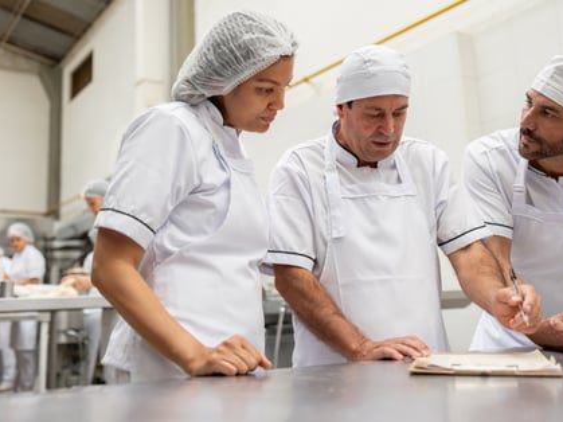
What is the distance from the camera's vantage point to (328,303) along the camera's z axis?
1.28 metres

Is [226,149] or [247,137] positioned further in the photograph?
[247,137]

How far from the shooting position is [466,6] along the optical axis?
3.10 m

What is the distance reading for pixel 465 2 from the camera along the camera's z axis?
10.2ft

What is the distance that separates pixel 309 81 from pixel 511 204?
2764mm

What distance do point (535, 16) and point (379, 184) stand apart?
181cm

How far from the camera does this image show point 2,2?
7.36 metres

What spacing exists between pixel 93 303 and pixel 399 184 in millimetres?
1662

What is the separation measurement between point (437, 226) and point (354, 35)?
2613mm

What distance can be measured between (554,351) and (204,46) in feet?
3.06

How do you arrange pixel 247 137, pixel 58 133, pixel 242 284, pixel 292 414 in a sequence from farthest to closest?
pixel 58 133 > pixel 247 137 > pixel 242 284 > pixel 292 414

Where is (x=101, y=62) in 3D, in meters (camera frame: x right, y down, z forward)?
(-2.16, -1.78, 7.21)

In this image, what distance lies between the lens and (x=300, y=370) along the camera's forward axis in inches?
37.3

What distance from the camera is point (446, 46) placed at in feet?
10.0

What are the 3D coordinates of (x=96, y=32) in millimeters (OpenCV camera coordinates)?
(-2298, -2206, 7462)

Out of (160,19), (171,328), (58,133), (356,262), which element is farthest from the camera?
(58,133)

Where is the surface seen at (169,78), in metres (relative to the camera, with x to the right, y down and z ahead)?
(-1.07, -1.27, 5.80)

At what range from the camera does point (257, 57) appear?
1.04 m

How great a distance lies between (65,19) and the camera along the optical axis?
7.65 meters

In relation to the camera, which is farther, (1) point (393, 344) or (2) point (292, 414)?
(1) point (393, 344)

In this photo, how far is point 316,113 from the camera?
3903 mm

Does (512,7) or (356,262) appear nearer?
(356,262)

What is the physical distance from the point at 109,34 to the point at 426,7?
472 cm
